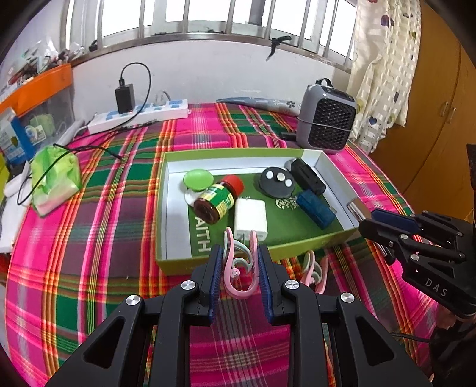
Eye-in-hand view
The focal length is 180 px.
1. Suppose a cable pulls the white power strip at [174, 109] and the green round lid toward the lens at the same speed. Does the green round lid arrive first?
yes
2. Which would a vertical shutter slit moving right-to-left across the frame expose last, the white power strip or the grey fan heater?
the white power strip
3. To crop the white power strip out of this picture while leaving the grey fan heater in, which edge, right or left, should the crop come from?
left
